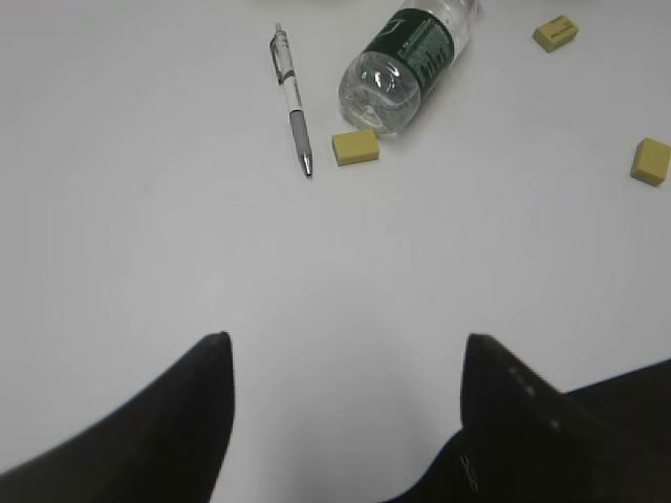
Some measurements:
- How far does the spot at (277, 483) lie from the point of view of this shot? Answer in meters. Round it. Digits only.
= 0.29
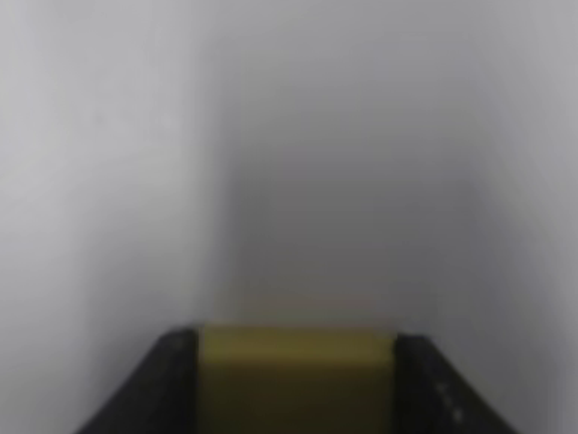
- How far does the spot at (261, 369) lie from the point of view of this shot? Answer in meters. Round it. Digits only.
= 0.11
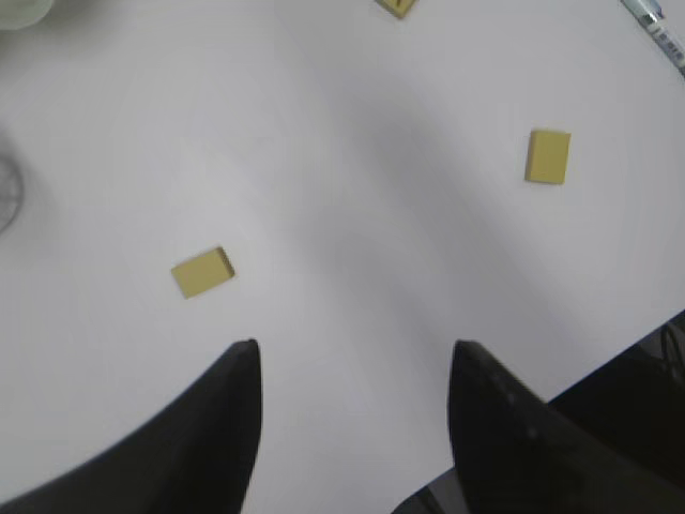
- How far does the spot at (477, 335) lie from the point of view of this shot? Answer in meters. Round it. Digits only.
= 0.34
